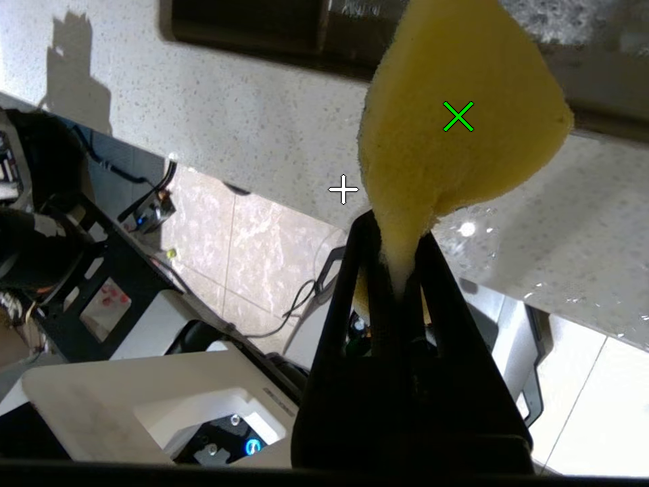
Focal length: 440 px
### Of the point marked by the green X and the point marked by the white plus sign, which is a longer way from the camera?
The point marked by the white plus sign.

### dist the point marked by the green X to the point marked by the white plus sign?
Approx. 0.211 meters.

